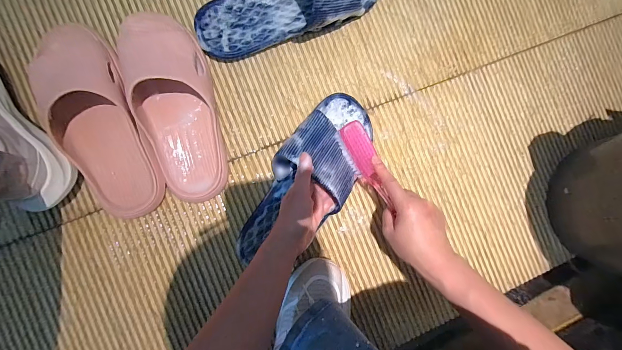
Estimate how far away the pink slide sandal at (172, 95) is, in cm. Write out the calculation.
Endpoints: (150, 11), (197, 202)
Actual size ≈ 25.9 cm
Size in the image = √((197 − 150)² + (202 − 11)²) = 197 px
Focal length ≈ 280 px
Depth = focal length × actual size ÷ size in the image = 280 × 25.9 ÷ 197 = 36.8 cm
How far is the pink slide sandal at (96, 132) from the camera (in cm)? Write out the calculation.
Endpoints: (54, 27), (131, 218)
Actual size ≈ 26.4 cm
Size in the image = √((131 − 54)² + (218 − 27)²) = 206 px
Depth = focal length × actual size ÷ size in the image = 280 × 26.4 ÷ 206 = 35.9 cm
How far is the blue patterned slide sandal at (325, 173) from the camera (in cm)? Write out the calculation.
Endpoints: (332, 94), (246, 266)
Actual size ≈ 26.5 cm
Size in the image = √((332 − 246)² + (266 − 94)²) = 192 px
Depth = focal length × actual size ÷ size in the image = 280 × 26.5 ÷ 192 = 38.6 cm
